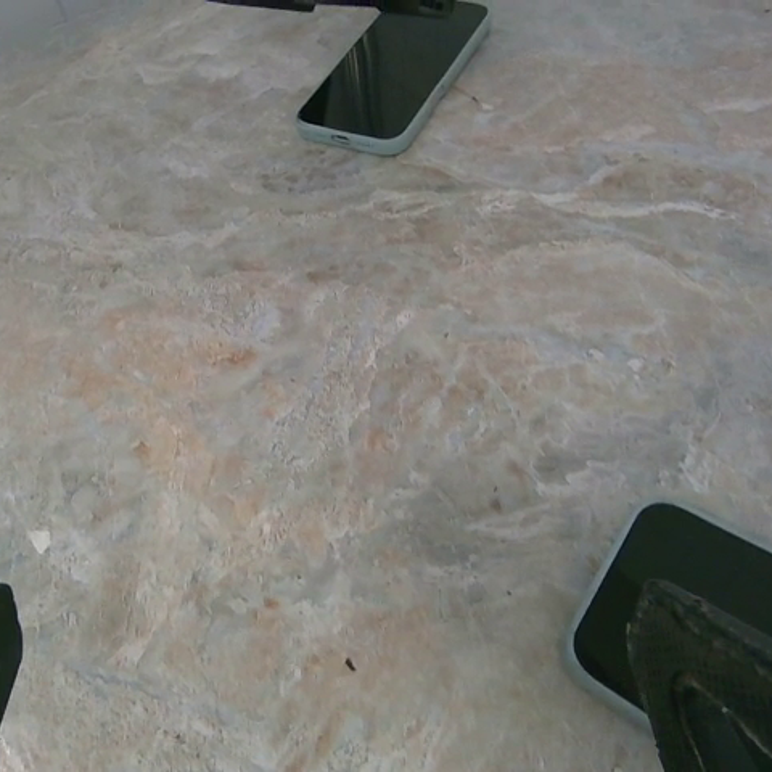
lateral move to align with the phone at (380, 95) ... 3 cm right
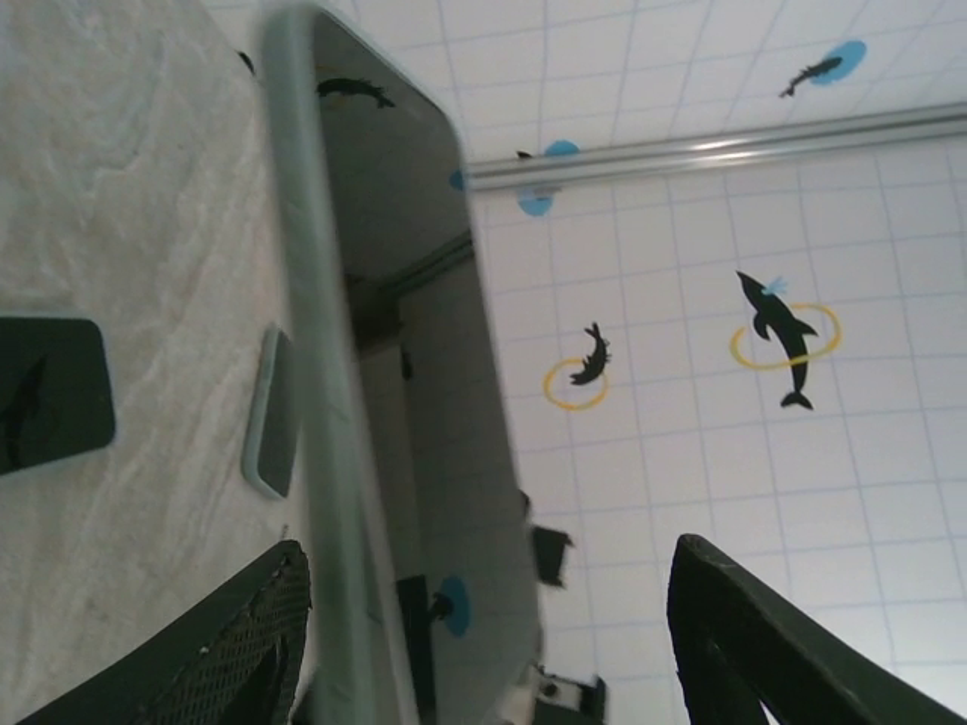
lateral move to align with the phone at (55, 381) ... 21 cm left
